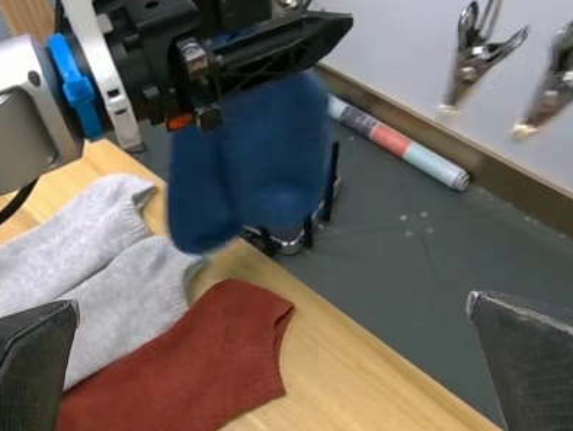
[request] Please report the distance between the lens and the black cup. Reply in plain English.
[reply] This image doesn't seem to have a black cup in it.
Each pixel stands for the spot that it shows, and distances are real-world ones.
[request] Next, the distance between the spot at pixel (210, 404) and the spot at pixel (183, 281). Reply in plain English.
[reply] Measured in 3D, the distance from the spot at pixel (210, 404) to the spot at pixel (183, 281) is 0.096 m.
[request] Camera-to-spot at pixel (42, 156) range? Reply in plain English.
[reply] The estimated depth of the spot at pixel (42, 156) from the camera is 0.257 m.
